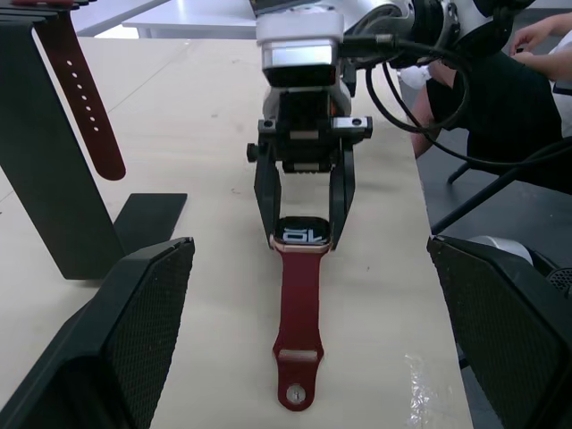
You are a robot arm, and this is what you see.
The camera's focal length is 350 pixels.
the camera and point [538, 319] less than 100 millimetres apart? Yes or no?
Yes
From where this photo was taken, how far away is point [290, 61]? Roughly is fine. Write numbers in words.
One hundred eighty-two millimetres
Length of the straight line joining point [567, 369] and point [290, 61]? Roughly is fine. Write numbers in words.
One hundred seventy millimetres
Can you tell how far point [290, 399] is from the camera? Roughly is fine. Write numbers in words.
Two hundred three millimetres
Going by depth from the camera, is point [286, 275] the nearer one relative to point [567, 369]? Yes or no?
No
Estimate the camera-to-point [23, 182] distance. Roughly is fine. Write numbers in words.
Two hundred three millimetres
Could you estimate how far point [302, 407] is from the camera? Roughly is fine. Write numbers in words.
Two hundred millimetres
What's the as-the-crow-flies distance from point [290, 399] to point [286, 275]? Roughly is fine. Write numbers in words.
Seventy-four millimetres
